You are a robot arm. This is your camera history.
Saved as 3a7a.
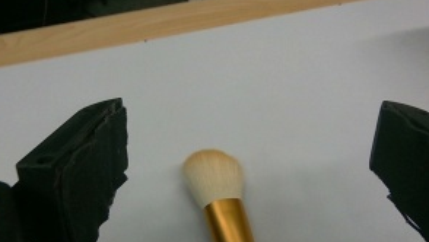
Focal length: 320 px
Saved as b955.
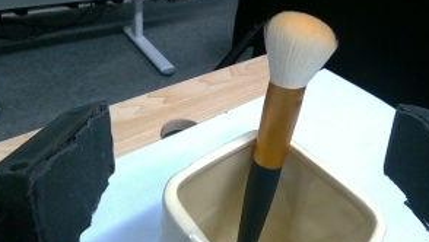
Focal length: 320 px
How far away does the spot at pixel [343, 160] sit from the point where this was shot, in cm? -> 33.1
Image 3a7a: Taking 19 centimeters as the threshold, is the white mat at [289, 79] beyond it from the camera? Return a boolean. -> True
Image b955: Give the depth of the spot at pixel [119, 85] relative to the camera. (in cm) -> 142.7
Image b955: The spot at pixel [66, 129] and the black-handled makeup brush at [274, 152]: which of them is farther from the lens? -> black-handled makeup brush at [274, 152]
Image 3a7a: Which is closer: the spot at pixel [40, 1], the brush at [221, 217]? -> brush at [221, 217]
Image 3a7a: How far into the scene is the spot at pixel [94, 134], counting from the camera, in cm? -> 8.1
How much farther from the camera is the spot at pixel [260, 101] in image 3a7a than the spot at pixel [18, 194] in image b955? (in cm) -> 17.4
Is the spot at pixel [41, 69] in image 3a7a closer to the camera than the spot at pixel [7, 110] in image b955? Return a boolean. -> True
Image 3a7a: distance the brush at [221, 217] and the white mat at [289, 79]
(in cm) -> 13.3
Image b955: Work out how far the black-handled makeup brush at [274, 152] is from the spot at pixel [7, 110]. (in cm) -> 135.1
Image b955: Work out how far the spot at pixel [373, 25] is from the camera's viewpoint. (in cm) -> 92.6
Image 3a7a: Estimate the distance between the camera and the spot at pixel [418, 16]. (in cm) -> 29.4
